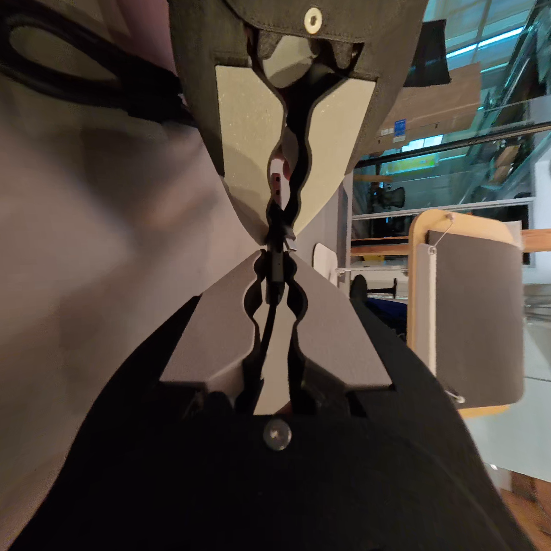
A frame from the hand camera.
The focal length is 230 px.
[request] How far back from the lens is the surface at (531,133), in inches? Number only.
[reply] 53.0
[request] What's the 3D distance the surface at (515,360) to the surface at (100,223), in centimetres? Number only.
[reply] 64.9
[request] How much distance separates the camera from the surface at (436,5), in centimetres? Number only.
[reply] 398.8
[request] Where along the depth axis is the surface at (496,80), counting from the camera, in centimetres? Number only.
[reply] 459.9
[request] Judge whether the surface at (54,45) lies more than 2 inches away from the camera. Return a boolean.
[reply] true
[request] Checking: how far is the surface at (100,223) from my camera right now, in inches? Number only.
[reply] 4.6
